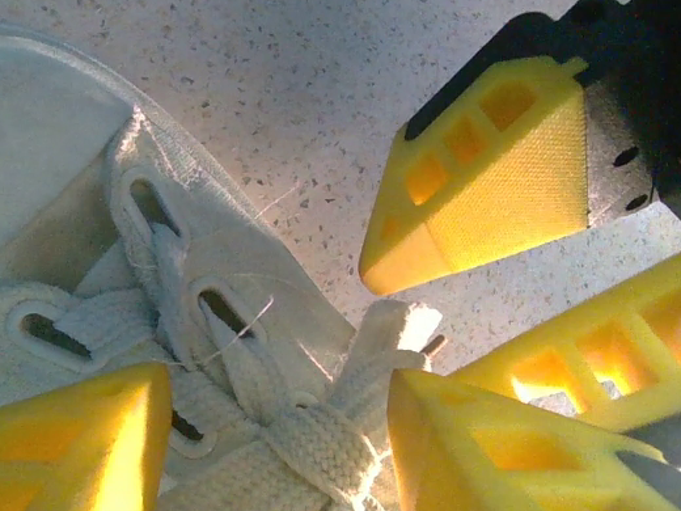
The distance between the lens and the knot is 10.1 centimetres.
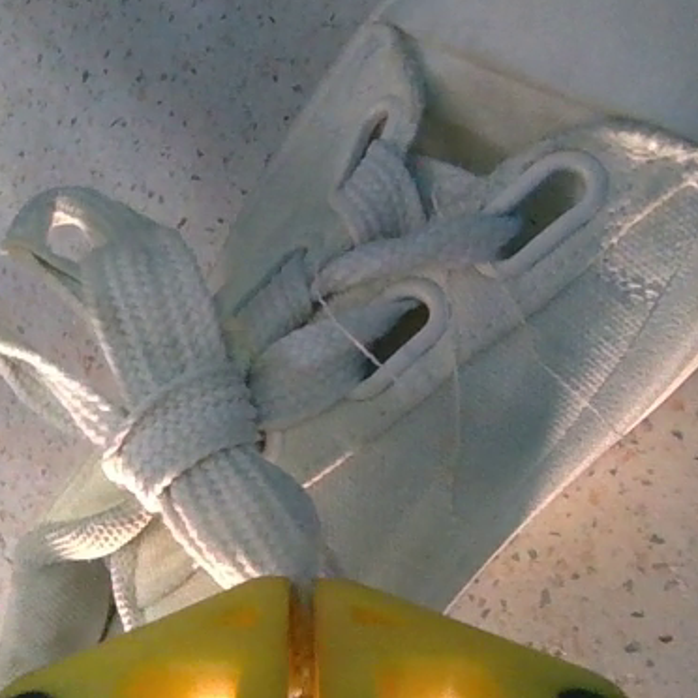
The distance between the lens and the shoe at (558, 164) is 11.4 centimetres.
